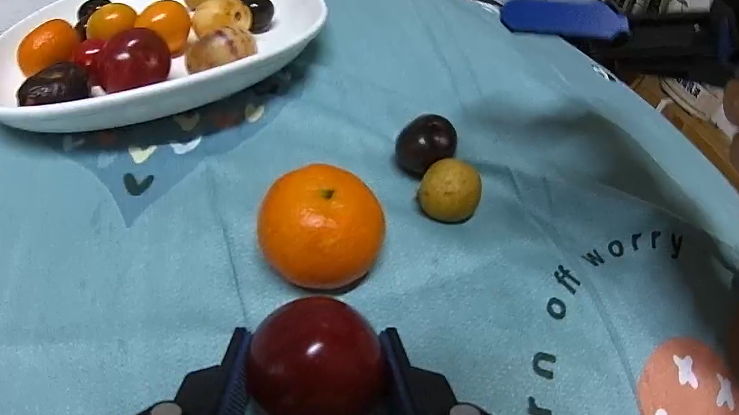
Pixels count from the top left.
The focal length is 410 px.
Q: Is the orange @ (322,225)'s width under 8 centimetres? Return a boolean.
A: True
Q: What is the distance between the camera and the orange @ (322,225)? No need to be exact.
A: ~13 centimetres.
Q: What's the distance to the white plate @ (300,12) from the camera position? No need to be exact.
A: ~26 centimetres.
